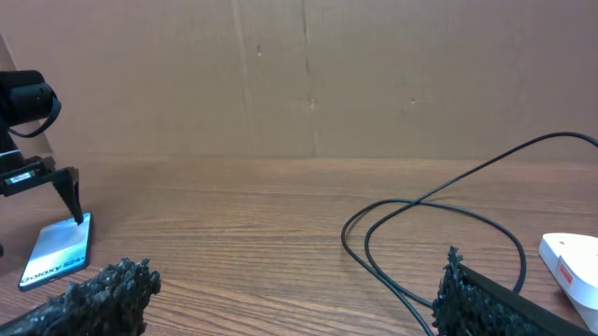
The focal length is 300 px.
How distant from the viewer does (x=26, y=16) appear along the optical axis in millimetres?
744

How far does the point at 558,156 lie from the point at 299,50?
505 millimetres

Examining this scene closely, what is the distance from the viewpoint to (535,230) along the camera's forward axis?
376 millimetres

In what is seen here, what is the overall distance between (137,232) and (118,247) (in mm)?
36

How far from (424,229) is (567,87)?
0.352 metres

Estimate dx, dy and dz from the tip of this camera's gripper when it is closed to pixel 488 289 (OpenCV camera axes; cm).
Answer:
(4.7, -0.5, -2.2)

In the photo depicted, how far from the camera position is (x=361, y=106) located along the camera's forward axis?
59.6cm

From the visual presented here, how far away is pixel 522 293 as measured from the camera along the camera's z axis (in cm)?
29.6

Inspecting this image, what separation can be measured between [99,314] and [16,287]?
461mm

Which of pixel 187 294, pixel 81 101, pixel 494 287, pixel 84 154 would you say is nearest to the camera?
pixel 494 287

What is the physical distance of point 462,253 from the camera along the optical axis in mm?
355

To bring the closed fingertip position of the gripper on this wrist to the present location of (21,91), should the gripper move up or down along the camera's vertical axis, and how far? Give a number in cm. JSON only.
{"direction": "up", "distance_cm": 13.6}

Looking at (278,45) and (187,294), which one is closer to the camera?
(187,294)

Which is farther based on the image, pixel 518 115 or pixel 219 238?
pixel 518 115

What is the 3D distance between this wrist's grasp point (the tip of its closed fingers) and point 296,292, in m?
0.257

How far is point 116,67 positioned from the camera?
2.385 feet

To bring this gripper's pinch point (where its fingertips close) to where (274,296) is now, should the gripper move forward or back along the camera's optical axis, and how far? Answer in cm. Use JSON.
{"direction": "forward", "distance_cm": 23.3}

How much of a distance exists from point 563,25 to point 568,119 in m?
0.151

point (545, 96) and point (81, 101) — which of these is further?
point (81, 101)

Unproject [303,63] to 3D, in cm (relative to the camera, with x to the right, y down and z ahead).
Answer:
(1.4, -20.2, 59.6)

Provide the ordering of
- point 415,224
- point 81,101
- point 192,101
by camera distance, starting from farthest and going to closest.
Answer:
point 81,101, point 192,101, point 415,224

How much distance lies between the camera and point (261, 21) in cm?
58.7

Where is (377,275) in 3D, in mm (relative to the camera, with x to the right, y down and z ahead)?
(89, 119, 330)

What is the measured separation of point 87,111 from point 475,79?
0.920m

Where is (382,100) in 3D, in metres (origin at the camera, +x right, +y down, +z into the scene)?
(0.165, -0.127, 0.579)

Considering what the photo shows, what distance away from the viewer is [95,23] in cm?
69.6

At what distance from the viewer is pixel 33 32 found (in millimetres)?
757
